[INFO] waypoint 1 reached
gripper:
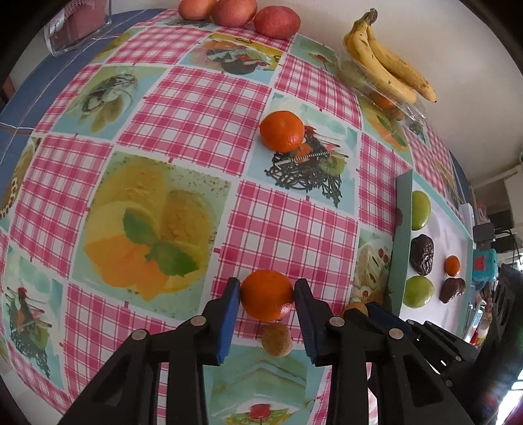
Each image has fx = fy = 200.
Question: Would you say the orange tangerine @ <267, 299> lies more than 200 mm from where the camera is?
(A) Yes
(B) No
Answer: (B)

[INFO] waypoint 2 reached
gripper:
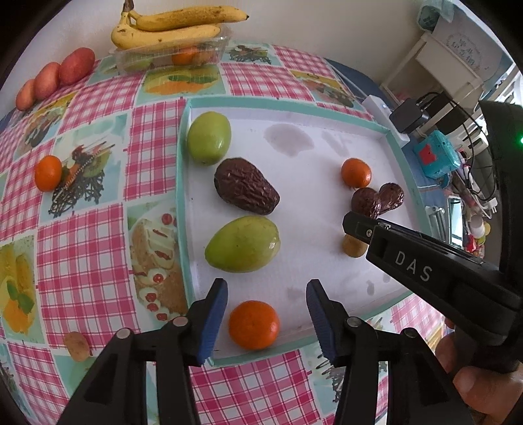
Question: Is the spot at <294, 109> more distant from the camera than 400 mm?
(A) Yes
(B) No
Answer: (B)

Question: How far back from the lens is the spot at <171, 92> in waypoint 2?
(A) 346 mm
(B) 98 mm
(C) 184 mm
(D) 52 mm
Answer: (C)

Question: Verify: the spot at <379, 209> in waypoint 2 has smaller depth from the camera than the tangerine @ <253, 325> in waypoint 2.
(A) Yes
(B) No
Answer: (B)

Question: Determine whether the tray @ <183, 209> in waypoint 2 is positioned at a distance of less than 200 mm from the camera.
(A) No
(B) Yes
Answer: (B)

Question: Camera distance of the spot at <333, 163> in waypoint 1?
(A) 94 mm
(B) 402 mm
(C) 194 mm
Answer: (C)

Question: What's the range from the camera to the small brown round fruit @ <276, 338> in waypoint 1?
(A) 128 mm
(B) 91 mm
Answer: (A)

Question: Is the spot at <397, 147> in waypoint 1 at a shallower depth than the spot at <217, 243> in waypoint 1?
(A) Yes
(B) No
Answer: (B)

